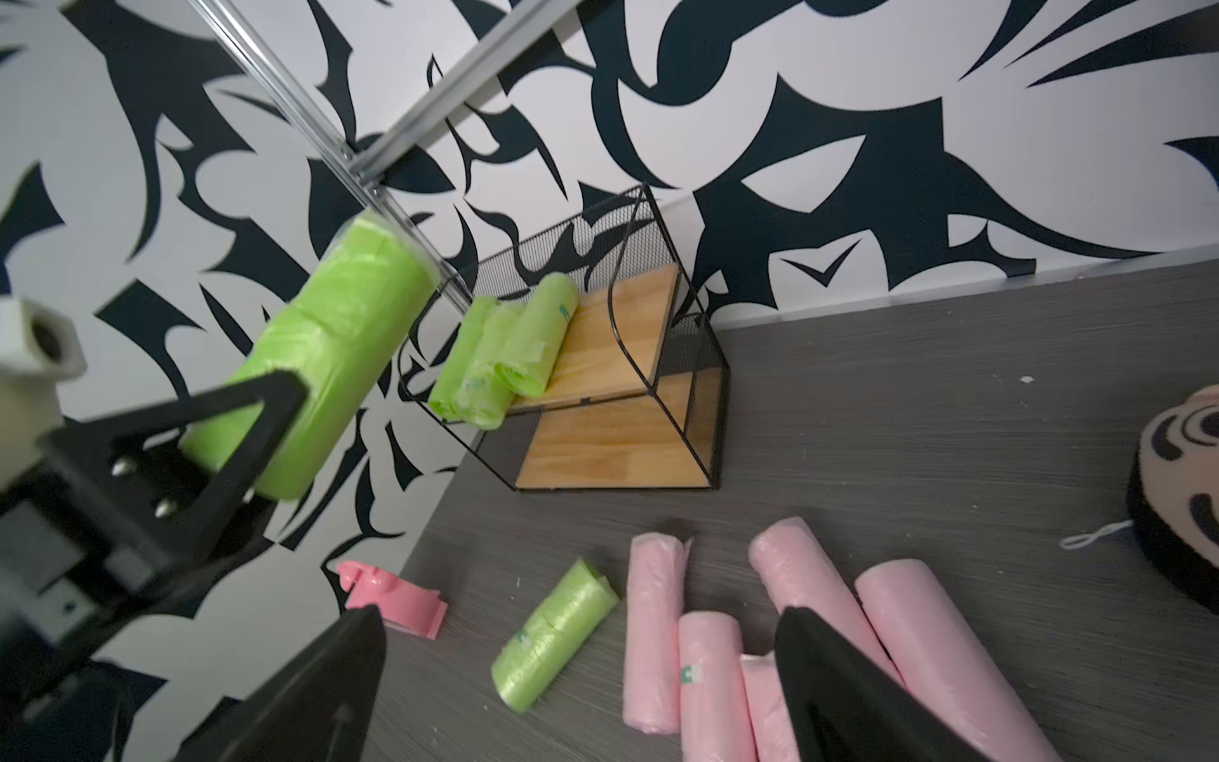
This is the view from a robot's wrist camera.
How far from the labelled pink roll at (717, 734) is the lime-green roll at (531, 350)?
The direct distance between the lime-green roll at (531, 350) and the labelled pink roll at (717, 734) works out to 0.314 meters.
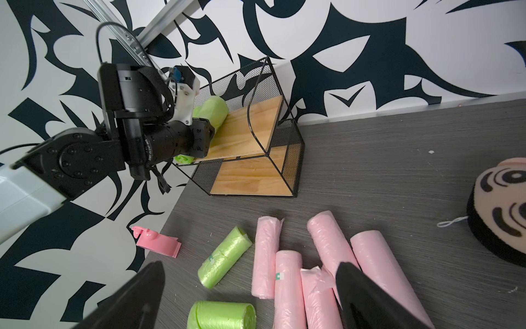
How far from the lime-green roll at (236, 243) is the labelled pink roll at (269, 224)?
The direct distance between the labelled pink roll at (269, 224) and the lime-green roll at (236, 243) works out to 0.088 meters.
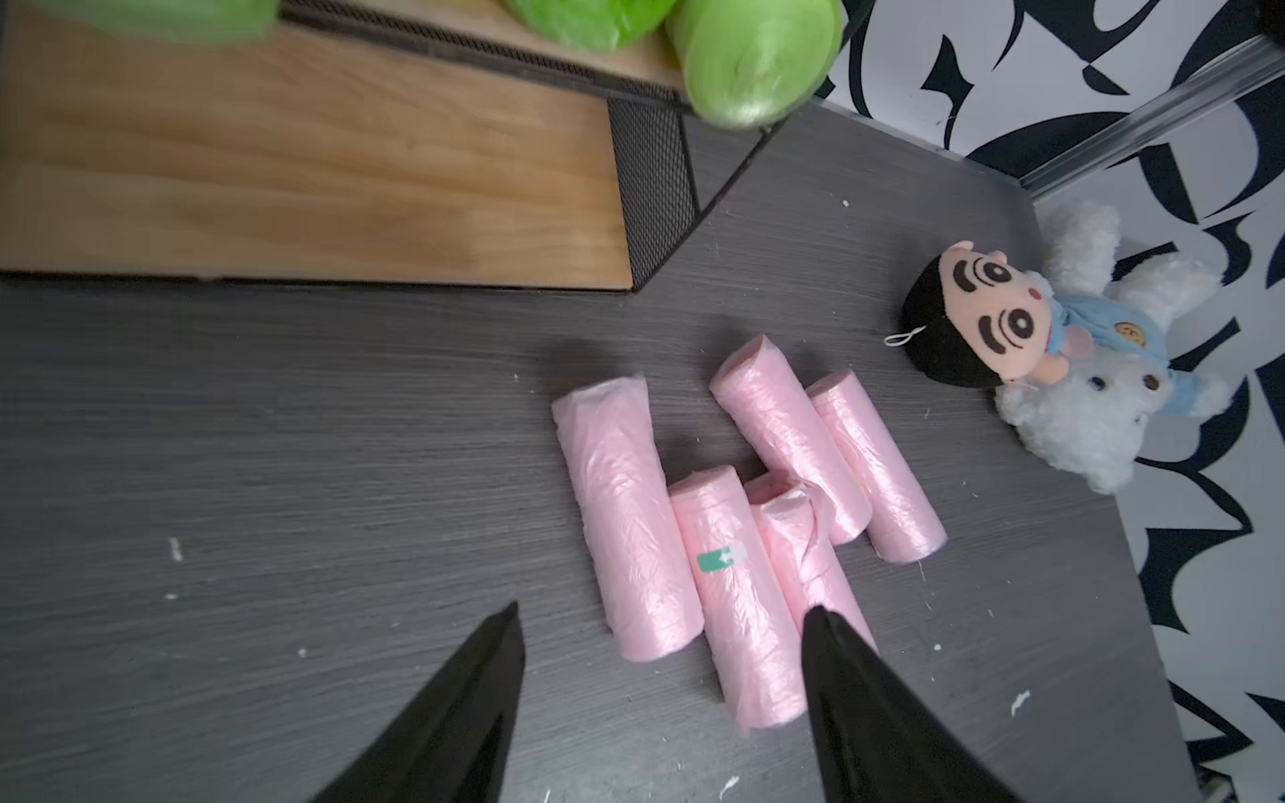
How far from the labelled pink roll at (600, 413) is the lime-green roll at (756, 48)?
The direct distance between the lime-green roll at (756, 48) and the labelled pink roll at (600, 413) works out to 0.164 meters.
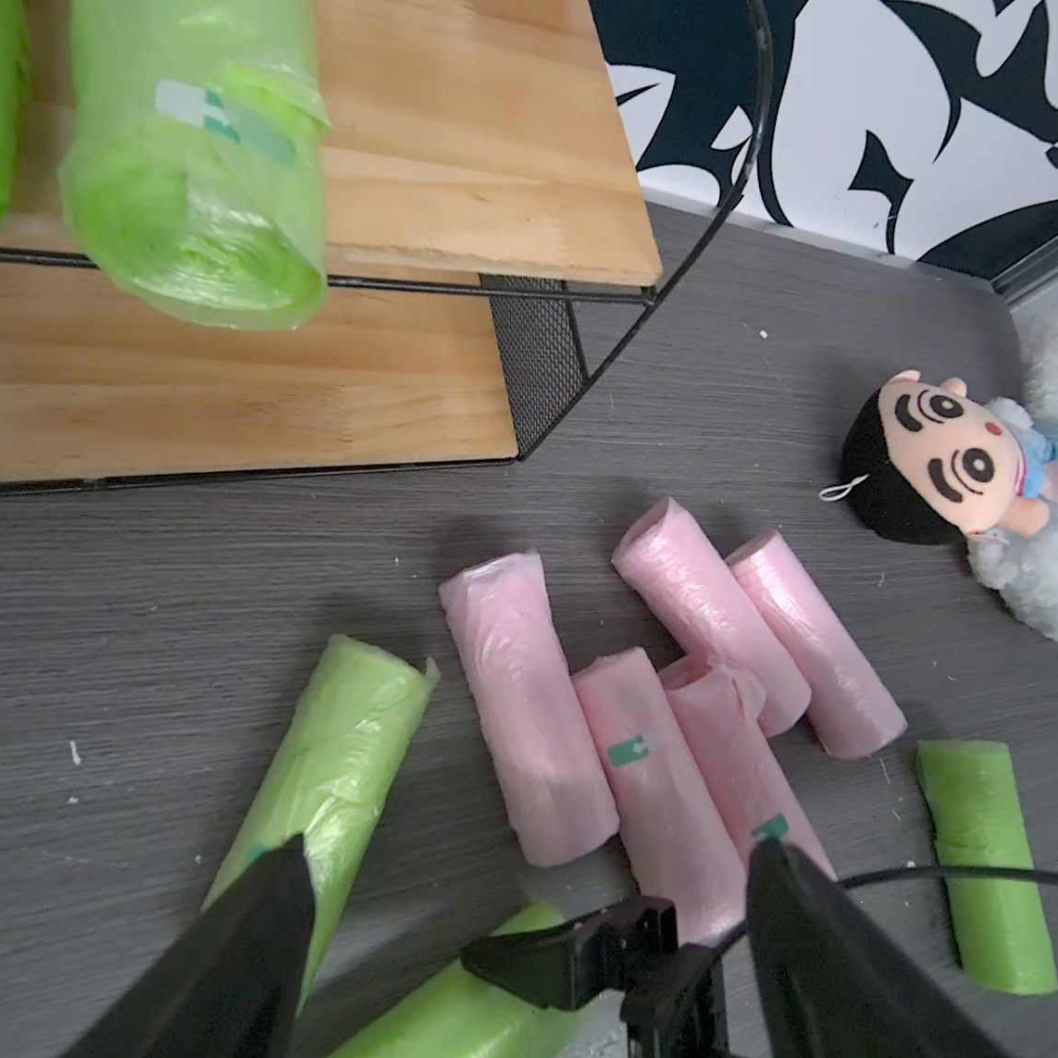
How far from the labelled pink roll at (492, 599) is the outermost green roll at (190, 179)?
The direct distance between the outermost green roll at (190, 179) and the labelled pink roll at (492, 599) works out to 0.206 meters.
